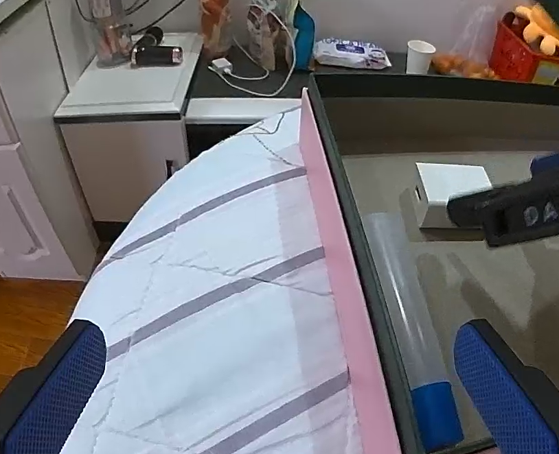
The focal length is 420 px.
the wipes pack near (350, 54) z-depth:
1009 mm
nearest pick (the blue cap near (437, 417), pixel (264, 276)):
The blue cap near (437, 417)
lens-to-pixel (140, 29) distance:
1021 mm
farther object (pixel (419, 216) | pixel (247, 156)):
Pixel (247, 156)
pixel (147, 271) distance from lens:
225 mm
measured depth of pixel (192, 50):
978 mm
